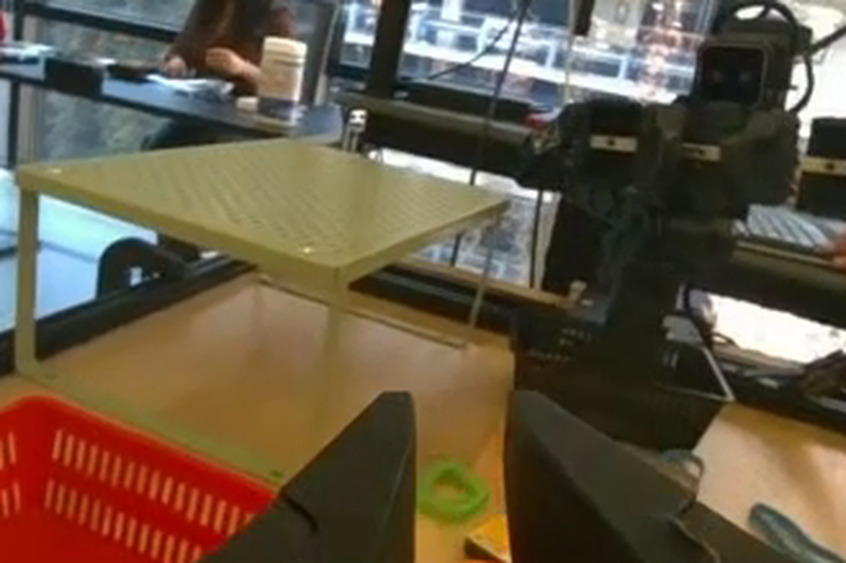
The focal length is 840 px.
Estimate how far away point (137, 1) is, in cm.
347.9
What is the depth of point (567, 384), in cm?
58.3
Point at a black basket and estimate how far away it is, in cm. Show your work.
Location: (654, 404)
Endpoints: (515, 358), (722, 409)
Size in the image = √((722 − 515)² + (409 − 358)²) = 213 px
True size ≈ 14.2 cm
Depth = focal length × true size ÷ size in the image = 840 × 14.2 ÷ 213 = 56.0 cm
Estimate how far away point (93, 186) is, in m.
0.475
